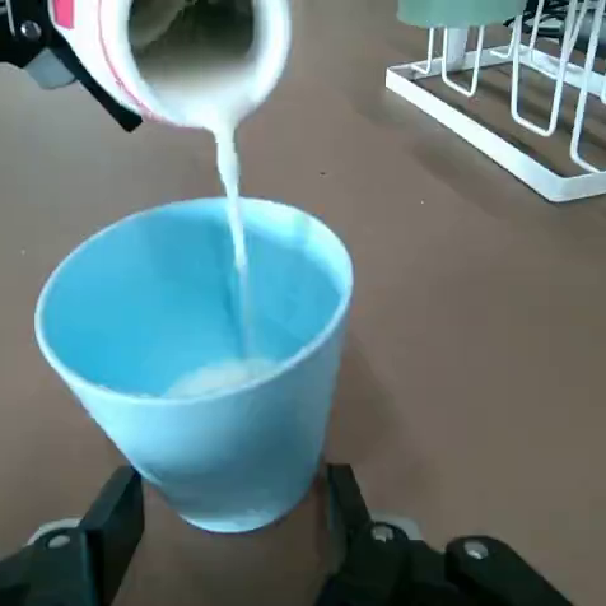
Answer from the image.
How far should the end effector advance along its axis to be level with the blue ceramic cup at pixel (197, 363) in millimeters? Leave out the unit.
22

Tell me if the tool tip is pointed at the blue ceramic cup at pixel (197, 363) with no more than 20 mm of miss.
no

How far off is the thin stream at pixel (238, 239) from the fingertips in each gripper direction in millimeters?
right: 1; up: 75; back: 7

